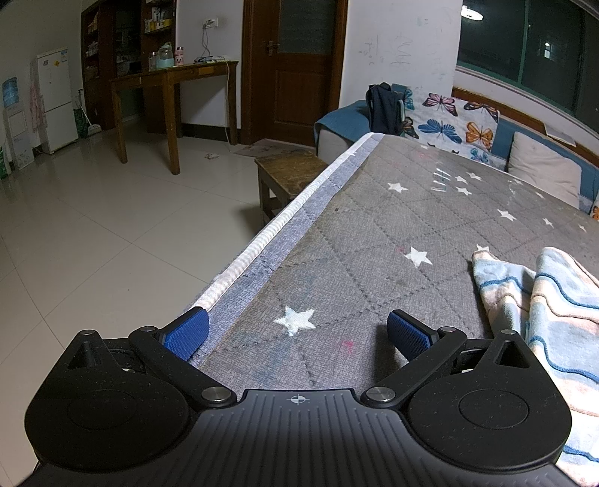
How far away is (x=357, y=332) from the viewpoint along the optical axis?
0.169 m

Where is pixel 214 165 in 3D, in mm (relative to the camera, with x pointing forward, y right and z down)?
(2225, -703, -680)

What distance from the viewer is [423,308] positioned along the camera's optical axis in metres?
0.184

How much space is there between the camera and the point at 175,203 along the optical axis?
170.6cm

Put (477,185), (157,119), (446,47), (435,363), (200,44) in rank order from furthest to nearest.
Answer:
(157,119), (200,44), (446,47), (477,185), (435,363)

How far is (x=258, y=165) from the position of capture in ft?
3.827

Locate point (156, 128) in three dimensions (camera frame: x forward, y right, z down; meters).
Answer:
(2.987, -1.776, -1.477)

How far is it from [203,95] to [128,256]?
2224mm

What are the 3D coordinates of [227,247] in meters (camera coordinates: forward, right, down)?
(1.382, -0.353, 0.009)

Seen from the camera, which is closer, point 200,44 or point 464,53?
point 464,53

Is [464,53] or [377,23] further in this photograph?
[464,53]

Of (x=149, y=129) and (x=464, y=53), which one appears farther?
(x=149, y=129)

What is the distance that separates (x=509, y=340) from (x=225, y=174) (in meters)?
2.184

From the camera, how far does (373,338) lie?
0.541ft

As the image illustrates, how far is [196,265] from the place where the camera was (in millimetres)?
1274

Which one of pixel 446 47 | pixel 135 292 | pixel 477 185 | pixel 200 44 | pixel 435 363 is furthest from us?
pixel 200 44

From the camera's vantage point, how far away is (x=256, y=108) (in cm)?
260.8

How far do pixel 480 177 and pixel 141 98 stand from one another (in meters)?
4.509

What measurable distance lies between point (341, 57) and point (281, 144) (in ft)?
3.652

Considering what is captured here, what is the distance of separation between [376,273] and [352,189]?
0.143 m

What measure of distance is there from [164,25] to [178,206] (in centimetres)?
282.9

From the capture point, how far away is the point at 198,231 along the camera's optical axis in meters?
1.482

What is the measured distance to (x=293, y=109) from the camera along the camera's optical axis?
8.497ft
